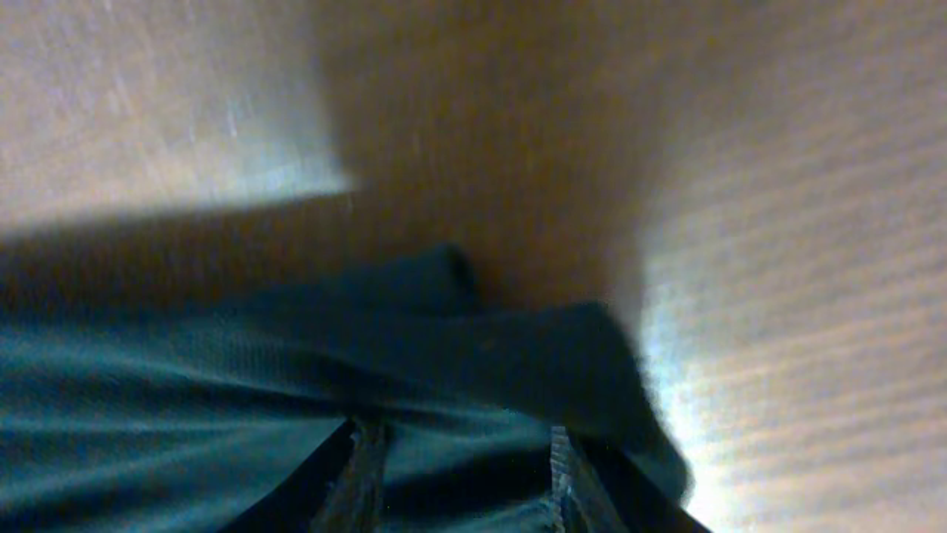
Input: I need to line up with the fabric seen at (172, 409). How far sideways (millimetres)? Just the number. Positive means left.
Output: +55
